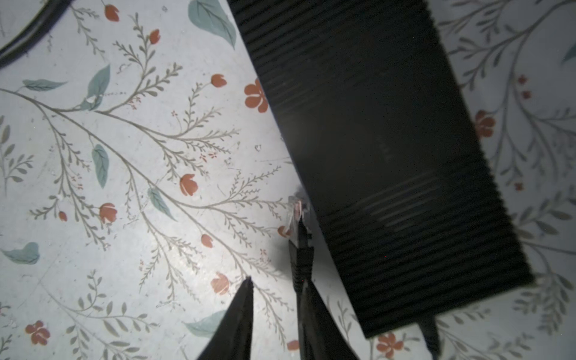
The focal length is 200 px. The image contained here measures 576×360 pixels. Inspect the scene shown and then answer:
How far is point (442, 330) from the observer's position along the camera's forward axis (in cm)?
10.5

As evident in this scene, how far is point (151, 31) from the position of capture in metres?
0.109

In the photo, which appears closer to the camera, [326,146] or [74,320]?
[326,146]

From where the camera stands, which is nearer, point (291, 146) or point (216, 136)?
point (291, 146)

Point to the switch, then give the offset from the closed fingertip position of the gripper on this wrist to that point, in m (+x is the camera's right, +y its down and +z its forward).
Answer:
[389,156], offset (0.043, -0.057, -0.018)

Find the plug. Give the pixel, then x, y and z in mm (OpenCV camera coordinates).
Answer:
(298,218), at (10, 20, 98)

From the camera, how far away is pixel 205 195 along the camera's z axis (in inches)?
4.43

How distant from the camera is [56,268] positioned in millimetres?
126

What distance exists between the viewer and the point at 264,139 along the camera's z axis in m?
0.107

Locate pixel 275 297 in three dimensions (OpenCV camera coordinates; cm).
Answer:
(-0.1, 6.4, 11.3)

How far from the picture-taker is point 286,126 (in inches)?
3.12

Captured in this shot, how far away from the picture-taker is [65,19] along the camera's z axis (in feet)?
0.372

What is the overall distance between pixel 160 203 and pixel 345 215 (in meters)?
0.101

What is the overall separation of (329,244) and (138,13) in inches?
5.79

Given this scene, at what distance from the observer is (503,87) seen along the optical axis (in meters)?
0.094

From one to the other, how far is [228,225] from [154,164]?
53 millimetres

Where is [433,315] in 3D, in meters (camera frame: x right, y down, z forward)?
(0.061, 0.051, 0.078)

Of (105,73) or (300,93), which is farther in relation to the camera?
(105,73)

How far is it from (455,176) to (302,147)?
0.058m
